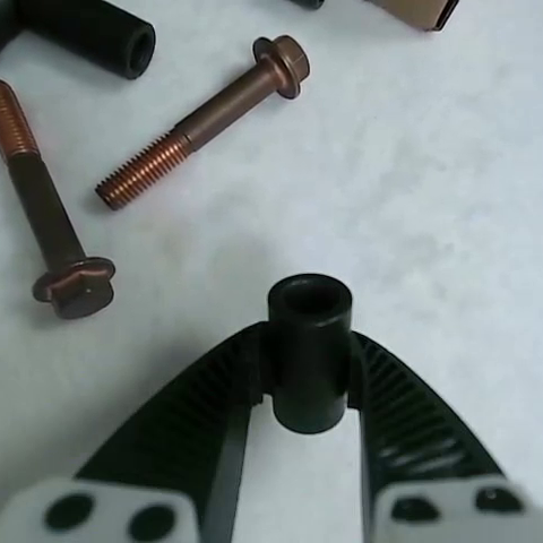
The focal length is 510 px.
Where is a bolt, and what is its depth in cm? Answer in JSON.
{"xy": [282, 67], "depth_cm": 15.9}
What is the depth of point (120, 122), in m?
0.16
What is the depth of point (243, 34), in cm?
17.4
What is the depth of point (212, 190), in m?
0.16
